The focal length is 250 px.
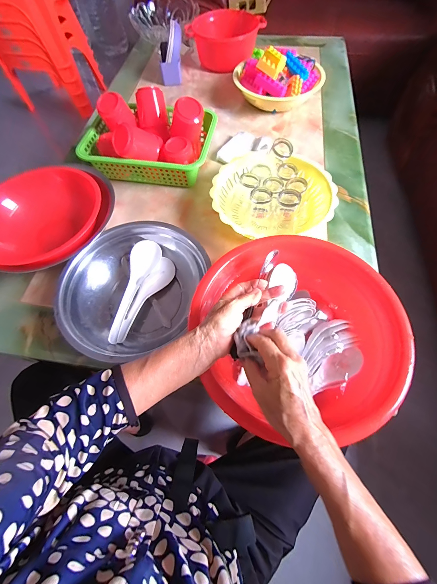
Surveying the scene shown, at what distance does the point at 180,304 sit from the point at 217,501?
32.7cm

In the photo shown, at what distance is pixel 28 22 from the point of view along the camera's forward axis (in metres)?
1.274

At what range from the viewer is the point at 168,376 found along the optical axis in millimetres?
307

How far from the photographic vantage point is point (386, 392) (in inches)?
12.76

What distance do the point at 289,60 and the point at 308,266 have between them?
647mm

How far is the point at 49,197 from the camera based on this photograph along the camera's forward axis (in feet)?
1.797

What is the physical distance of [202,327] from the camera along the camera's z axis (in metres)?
0.322

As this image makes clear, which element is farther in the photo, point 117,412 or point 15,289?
point 15,289

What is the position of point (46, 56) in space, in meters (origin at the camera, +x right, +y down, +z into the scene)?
(-0.994, -1.353, 1.462)

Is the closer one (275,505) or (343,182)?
(275,505)

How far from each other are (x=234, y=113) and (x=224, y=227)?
46.6 centimetres

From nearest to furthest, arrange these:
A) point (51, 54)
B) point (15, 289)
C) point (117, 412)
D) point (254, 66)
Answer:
point (117, 412) → point (15, 289) → point (254, 66) → point (51, 54)

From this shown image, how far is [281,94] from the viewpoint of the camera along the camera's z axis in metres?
0.679

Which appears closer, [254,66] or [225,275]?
[225,275]

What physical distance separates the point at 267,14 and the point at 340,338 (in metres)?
1.665

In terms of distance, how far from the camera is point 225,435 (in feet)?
2.603

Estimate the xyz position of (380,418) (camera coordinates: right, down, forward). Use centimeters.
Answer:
(19.6, 15.3, 30.7)

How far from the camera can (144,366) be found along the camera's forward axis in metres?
0.304

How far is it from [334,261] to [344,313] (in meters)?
0.087

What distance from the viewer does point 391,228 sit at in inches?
43.49

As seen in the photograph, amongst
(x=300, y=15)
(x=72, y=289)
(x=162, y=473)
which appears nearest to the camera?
(x=162, y=473)

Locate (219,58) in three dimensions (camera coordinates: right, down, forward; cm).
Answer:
(0.5, -77.3, 83.9)

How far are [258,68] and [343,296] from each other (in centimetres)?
65.7
